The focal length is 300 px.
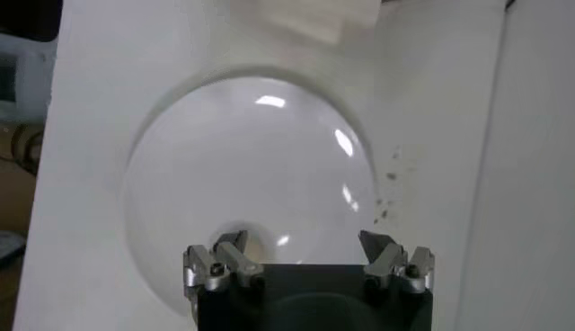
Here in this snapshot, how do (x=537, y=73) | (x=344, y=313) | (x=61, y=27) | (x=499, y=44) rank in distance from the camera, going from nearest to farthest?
(x=344, y=313) → (x=61, y=27) → (x=537, y=73) → (x=499, y=44)

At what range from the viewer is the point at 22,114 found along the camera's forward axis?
30.90 inches

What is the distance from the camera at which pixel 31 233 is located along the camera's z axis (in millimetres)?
343

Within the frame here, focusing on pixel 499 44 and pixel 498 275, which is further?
pixel 499 44

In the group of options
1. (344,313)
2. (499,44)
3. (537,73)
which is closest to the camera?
(344,313)

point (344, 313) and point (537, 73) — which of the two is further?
point (537, 73)

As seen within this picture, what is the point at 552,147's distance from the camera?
36.8 cm

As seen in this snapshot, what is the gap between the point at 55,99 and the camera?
0.341m

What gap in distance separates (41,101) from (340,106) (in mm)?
825

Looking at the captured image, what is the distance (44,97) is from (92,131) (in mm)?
610

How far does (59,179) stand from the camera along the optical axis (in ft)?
1.135

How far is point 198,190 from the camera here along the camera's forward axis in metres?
0.373

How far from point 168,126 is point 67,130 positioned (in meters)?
0.120

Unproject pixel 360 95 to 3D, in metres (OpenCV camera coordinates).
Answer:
(0.098, -0.100, 0.414)

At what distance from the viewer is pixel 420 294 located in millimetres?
147

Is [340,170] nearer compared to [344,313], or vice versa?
[344,313]

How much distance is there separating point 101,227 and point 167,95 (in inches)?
7.09

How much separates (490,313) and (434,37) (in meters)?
0.406

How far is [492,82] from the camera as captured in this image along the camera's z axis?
45.5cm

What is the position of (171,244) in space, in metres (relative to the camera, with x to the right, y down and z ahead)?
(-0.150, 0.097, 0.367)

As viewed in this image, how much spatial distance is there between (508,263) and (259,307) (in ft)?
1.365

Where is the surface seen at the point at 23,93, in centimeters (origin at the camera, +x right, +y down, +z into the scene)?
(-69.9, -19.0, 76.4)

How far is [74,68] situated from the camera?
343 mm
